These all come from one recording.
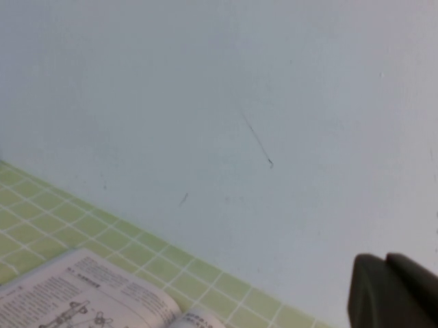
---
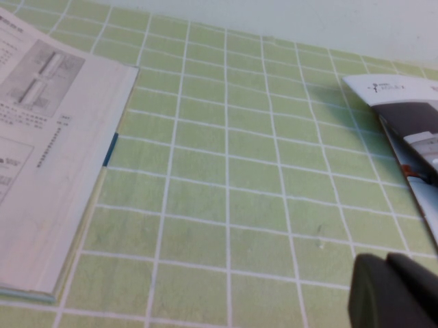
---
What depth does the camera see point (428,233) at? 37.9 cm
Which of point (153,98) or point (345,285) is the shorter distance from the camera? point (345,285)
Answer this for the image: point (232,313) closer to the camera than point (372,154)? yes
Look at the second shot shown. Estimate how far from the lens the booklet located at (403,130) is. 44.0 cm
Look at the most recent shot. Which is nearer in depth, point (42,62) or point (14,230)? point (14,230)
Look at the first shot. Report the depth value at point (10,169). 69.7 cm
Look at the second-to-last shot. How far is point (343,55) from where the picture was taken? 41.0 cm
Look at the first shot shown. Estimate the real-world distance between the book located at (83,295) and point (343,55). 39.0 cm
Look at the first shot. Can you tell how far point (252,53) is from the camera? 45.1 cm
